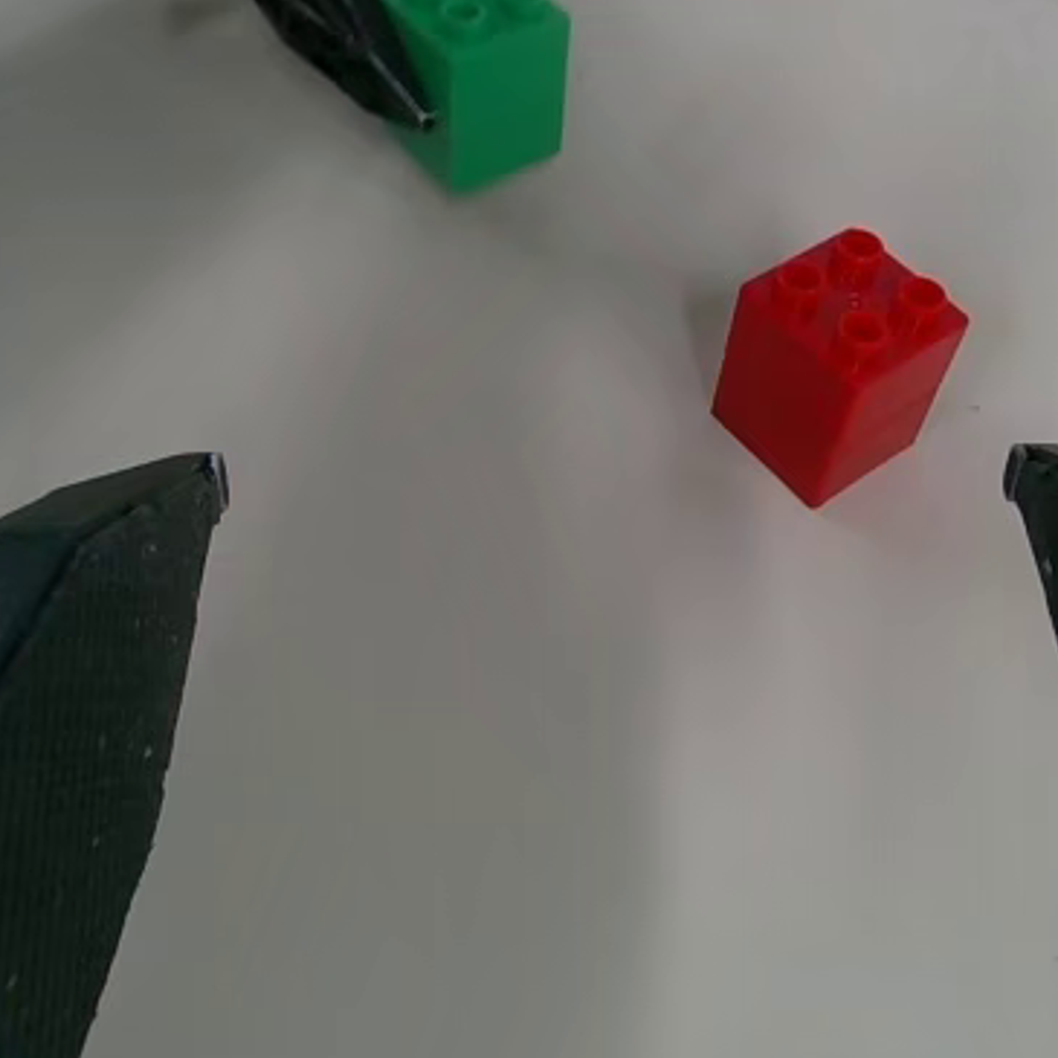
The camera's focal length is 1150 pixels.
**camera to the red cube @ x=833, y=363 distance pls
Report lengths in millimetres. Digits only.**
206

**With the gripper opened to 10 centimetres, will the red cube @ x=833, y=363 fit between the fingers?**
Yes

